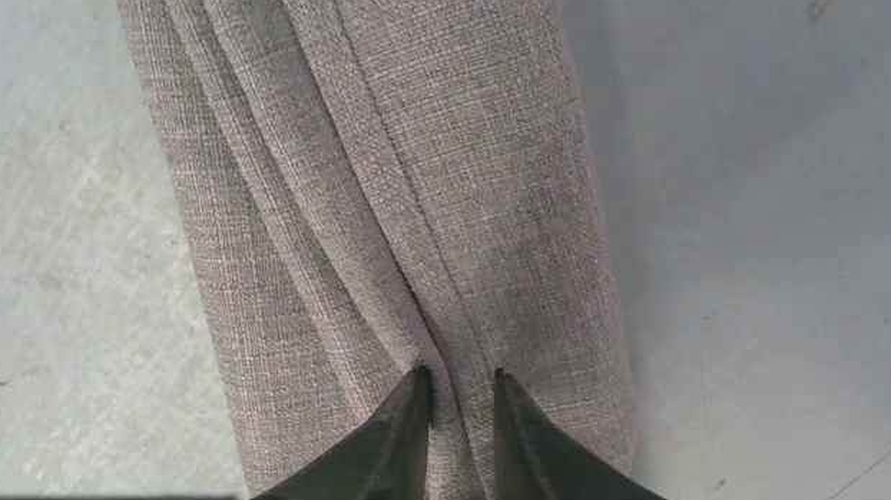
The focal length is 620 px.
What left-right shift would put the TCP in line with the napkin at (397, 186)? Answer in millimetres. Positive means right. -13
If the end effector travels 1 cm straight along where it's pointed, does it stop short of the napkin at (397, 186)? yes
